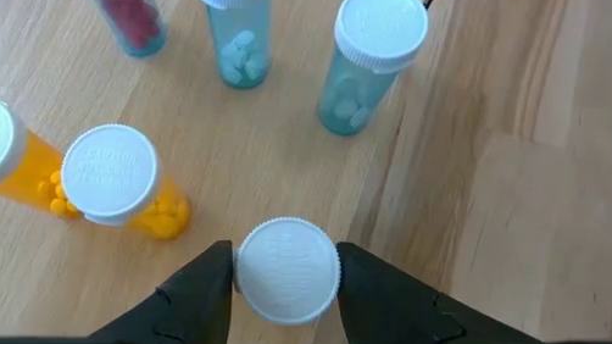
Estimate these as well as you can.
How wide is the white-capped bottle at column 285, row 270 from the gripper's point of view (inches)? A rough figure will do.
about 1 in

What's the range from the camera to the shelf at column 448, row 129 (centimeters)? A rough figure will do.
about 21 cm

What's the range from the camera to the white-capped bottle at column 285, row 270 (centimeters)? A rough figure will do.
about 9 cm

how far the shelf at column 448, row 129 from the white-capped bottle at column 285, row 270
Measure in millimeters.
about 163 mm

